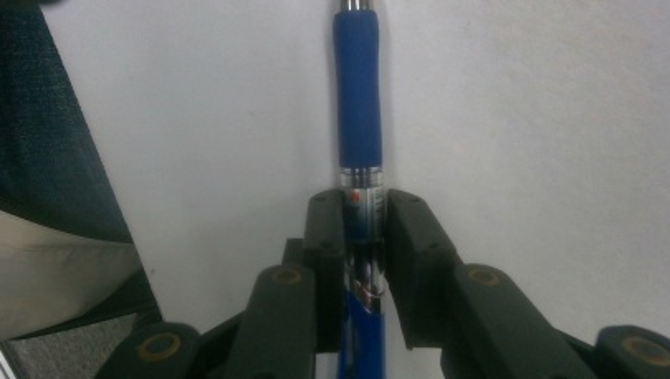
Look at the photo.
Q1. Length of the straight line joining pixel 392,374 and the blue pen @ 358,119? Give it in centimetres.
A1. 9.1 centimetres.

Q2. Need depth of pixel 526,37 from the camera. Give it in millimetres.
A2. 98 millimetres.

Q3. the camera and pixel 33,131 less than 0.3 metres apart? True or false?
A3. True.

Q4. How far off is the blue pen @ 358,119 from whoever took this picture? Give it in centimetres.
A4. 9.6 centimetres.

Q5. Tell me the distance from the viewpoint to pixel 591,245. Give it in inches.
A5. 4.4 inches.

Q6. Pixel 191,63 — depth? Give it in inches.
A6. 3.9 inches.

